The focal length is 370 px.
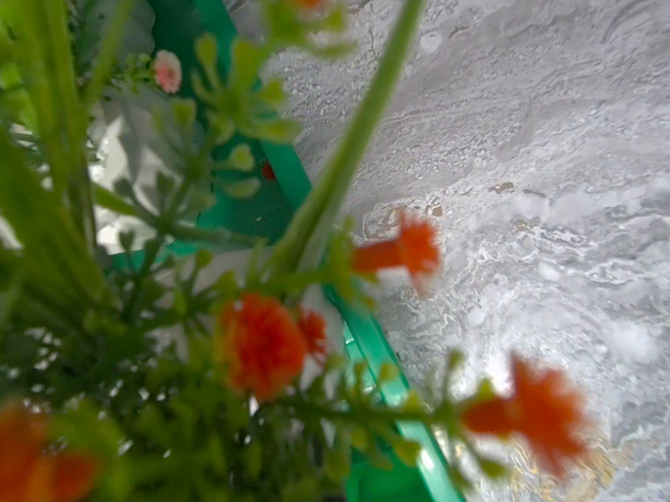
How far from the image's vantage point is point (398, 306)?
0.701 ft

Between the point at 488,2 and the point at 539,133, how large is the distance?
0.230 feet

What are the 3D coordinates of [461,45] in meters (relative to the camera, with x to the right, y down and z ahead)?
(0.066, -0.103, 0.204)

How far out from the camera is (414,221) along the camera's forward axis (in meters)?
0.210

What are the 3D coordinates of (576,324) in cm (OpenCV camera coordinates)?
(12.1, 3.4, 20.7)

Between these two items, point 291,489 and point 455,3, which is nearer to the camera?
point 291,489

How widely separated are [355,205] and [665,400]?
0.576ft

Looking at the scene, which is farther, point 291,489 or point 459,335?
point 459,335

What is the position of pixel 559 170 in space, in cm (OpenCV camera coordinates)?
(11.2, -3.9, 20.3)

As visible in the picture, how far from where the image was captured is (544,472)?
0.696 feet

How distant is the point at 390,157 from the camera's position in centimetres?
21.0

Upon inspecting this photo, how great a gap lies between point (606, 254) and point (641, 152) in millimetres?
49

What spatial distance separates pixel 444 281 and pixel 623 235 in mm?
87

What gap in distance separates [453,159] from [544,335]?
0.098 meters

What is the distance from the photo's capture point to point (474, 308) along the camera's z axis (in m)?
0.211

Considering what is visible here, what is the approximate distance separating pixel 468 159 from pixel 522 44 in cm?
6.0

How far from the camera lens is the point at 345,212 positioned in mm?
212

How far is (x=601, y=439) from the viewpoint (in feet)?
0.685

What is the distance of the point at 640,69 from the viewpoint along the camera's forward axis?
0.198 m

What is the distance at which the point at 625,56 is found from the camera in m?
0.198

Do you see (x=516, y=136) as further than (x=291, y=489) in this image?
Yes
